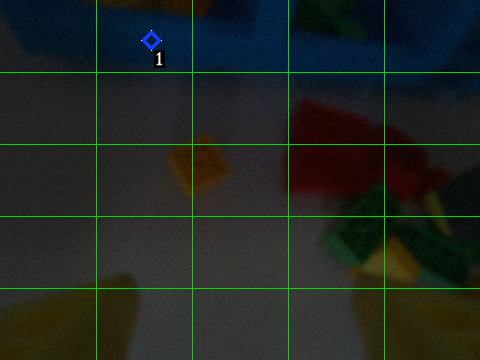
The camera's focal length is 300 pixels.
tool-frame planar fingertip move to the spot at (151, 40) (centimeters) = 6 left, 7 up
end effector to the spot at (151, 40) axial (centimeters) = 13
